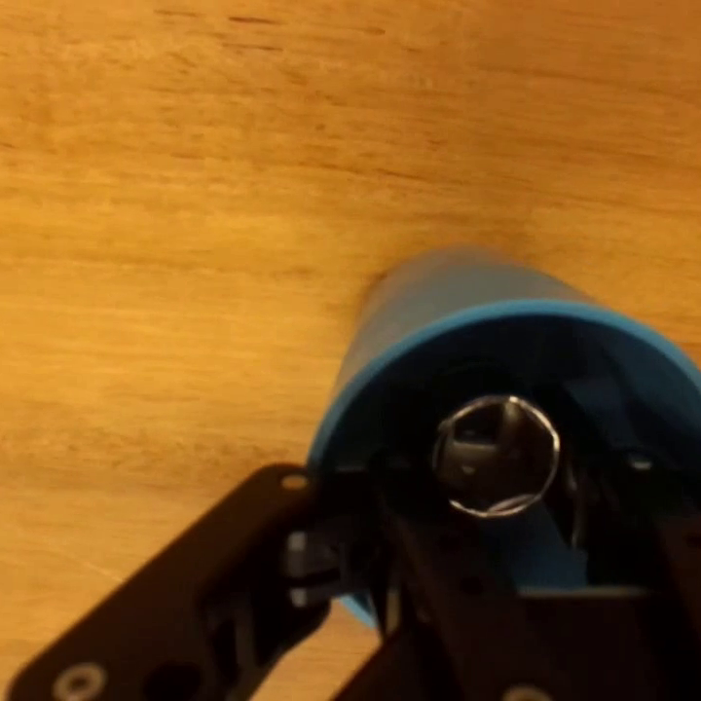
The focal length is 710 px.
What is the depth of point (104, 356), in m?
0.21
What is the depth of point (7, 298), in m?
0.20
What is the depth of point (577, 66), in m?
0.19
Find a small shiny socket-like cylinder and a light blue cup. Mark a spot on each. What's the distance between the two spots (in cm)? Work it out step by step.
Small shiny socket-like cylinder: pixel (498, 444), depth: about 15.3 cm
Light blue cup: pixel (663, 402), depth: about 14.2 cm
Difference in the image plane: about 3.2 cm
Depth difference = 15.3 - 14.2 = 1.1 cm
Distance = sqrt(difference in the image plane^2 + depth difference^2) = sqrt(3.2^2 + 1.1^2) = 3.4 cm
